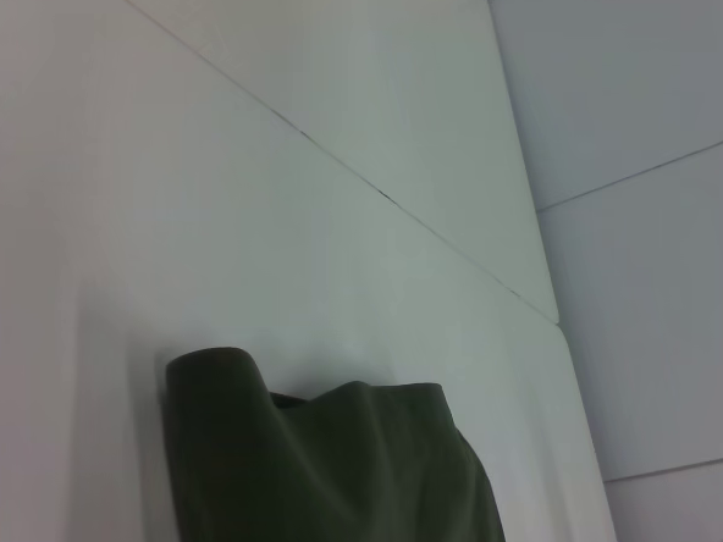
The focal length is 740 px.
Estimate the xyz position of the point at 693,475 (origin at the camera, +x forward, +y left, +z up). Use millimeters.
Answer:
(877, -387, -239)

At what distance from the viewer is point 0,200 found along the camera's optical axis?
28.5cm

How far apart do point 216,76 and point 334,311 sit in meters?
0.161

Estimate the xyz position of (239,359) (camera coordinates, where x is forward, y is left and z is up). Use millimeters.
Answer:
(326, 53, -39)

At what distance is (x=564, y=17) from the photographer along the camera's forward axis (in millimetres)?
1126

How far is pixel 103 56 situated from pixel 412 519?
28.4 centimetres

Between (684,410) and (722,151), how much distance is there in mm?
331

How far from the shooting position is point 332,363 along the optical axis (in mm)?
454

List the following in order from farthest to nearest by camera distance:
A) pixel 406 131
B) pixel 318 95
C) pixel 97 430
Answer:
pixel 406 131, pixel 318 95, pixel 97 430

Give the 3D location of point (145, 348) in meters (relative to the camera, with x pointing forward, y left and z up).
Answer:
(0.324, 0.094, -0.034)

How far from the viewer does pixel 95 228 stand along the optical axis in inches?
12.67

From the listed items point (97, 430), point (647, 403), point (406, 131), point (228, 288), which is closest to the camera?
point (97, 430)

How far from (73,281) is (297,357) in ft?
0.495

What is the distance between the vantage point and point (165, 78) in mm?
400

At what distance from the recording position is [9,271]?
0.278 metres

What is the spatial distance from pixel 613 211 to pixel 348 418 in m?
0.744

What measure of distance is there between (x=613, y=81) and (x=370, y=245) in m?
0.664

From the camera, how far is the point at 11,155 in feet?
0.973

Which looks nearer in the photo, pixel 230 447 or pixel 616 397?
pixel 230 447

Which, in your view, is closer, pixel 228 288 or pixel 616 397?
pixel 228 288

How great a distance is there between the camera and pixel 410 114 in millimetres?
729

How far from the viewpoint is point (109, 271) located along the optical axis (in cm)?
32.0

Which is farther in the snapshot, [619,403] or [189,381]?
[619,403]
